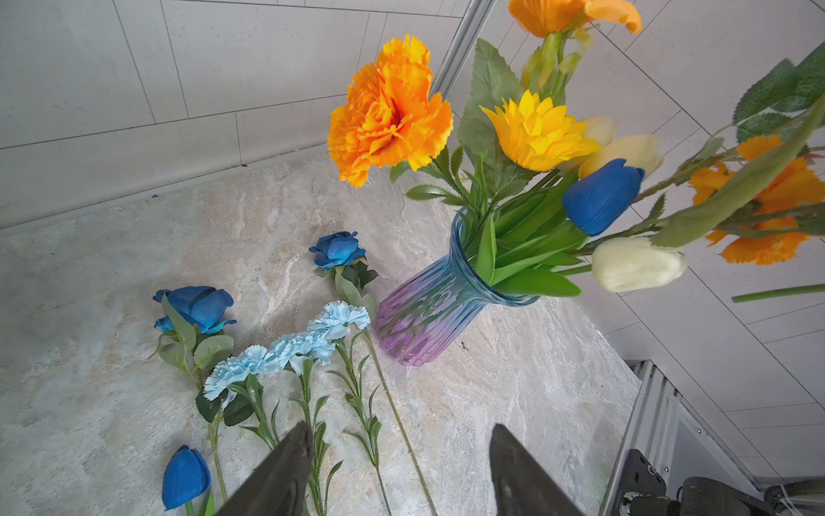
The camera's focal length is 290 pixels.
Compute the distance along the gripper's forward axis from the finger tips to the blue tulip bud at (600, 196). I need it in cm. 11.3cm
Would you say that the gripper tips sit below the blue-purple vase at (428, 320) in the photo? yes
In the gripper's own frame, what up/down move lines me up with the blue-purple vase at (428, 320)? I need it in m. 0.109m down
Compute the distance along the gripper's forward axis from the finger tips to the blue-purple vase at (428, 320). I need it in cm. 19.8cm
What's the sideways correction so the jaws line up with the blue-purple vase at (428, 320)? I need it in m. 0.027m to the right
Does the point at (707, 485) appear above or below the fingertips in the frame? below
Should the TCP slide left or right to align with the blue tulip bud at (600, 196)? right
